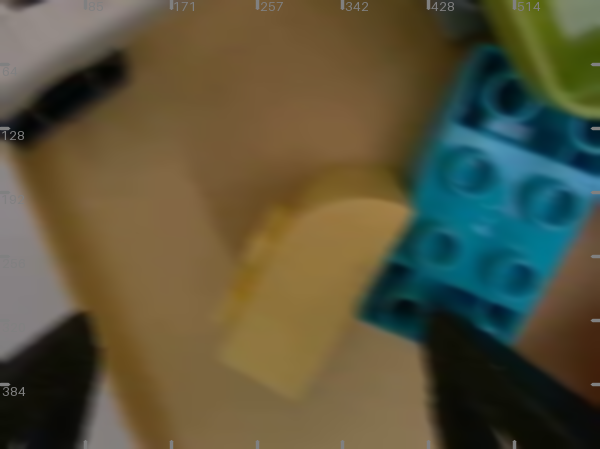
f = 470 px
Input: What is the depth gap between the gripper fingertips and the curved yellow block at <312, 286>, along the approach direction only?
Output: 0.6cm
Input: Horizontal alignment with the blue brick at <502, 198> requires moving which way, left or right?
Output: right
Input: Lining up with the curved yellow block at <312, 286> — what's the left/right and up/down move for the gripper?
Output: right 1.0cm, then up 0.8cm
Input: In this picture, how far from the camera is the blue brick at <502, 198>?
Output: 9.7cm
